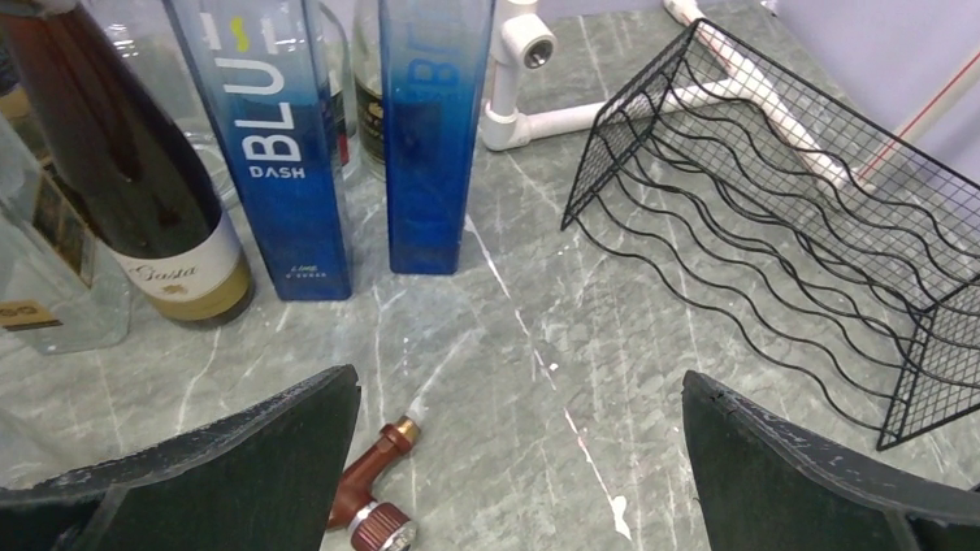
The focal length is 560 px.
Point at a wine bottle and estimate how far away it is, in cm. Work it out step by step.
Position in the image: (128, 163)
Opposite edges: (70, 186), (174, 124)
Size in the image = sqrt((174 - 70)^2 + (186 - 124)^2) = 121 px
Actual size: about 6.5 cm
Depth = focal length * actual size / size in the image = 560 * 6.5 / 121 = 30.1 cm
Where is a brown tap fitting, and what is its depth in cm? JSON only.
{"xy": [380, 526], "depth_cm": 36.8}
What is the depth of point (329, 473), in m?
0.13
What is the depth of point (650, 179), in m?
0.62
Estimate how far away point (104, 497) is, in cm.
6.5
